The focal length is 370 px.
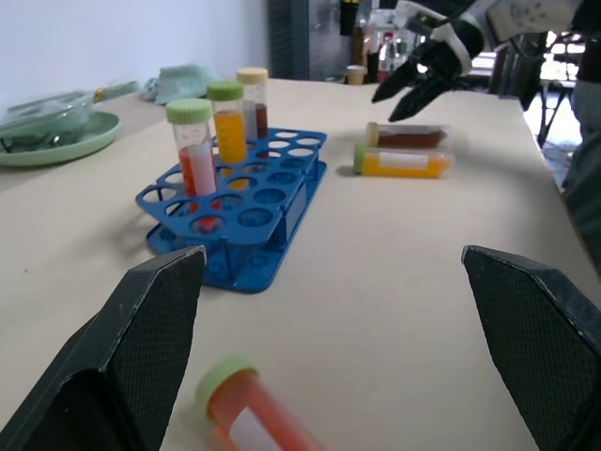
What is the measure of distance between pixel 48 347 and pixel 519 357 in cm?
26.4

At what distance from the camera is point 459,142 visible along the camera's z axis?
1.735 feet

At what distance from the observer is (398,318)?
0.249 metres

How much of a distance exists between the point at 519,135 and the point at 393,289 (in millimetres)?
433

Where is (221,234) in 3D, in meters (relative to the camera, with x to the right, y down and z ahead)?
(-0.056, 0.005, 0.261)

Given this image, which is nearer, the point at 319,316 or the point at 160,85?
the point at 319,316

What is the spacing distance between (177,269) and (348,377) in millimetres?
159

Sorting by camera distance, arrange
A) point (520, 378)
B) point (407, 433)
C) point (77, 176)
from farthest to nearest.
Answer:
point (77, 176)
point (407, 433)
point (520, 378)

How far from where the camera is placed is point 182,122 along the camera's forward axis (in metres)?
0.275

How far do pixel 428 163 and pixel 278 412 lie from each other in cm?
33.9

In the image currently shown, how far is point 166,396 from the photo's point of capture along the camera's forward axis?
0.074 m

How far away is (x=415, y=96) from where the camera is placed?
18.45 inches

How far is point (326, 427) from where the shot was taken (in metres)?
0.186

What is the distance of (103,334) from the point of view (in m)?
0.061

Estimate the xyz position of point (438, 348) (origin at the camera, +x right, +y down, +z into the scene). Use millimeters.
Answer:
(85, 74, 227)

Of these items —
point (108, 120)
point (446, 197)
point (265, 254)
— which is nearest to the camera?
point (265, 254)

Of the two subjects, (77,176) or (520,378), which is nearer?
(520,378)

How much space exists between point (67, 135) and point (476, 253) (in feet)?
1.908

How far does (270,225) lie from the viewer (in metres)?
0.270

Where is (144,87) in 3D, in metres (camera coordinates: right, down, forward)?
(-0.329, -0.295, 0.773)

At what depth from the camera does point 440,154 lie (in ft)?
1.415

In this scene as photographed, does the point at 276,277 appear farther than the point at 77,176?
No

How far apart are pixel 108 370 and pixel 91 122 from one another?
0.611 m
